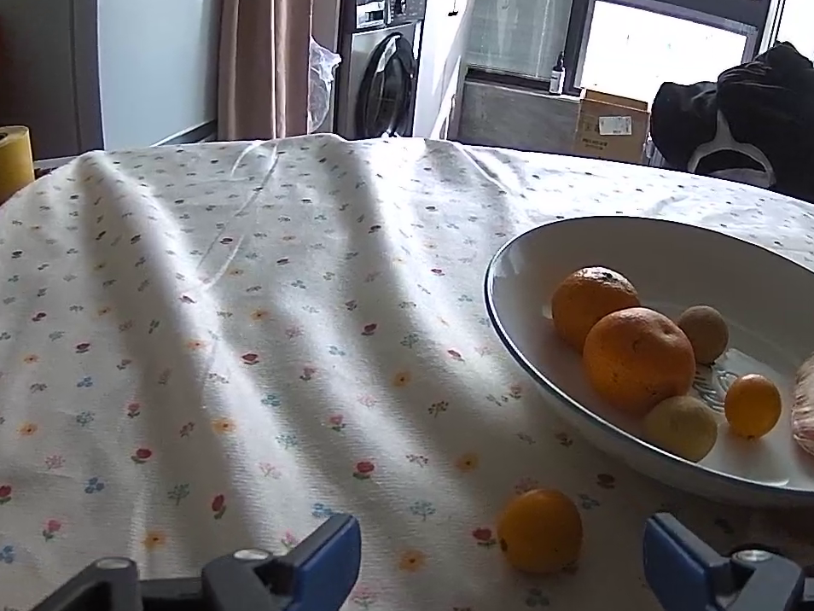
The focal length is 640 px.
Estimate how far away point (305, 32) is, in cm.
114.7
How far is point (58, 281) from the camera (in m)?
0.276
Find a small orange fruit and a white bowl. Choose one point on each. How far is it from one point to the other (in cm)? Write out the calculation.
Small orange fruit: at (537, 526), depth ~ 18.0 cm
White bowl: at (779, 311), depth ~ 31.6 cm
Offset in the image plane ~ 15.8 cm
Depth offset = 31.6 - 18.0 = 13.6 cm
Straight-line distance = sqrt(offset in the image plane**2 + depth offset**2) = sqrt(15.8**2 + 13.6**2) = 20.8 cm
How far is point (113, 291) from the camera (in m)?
0.275
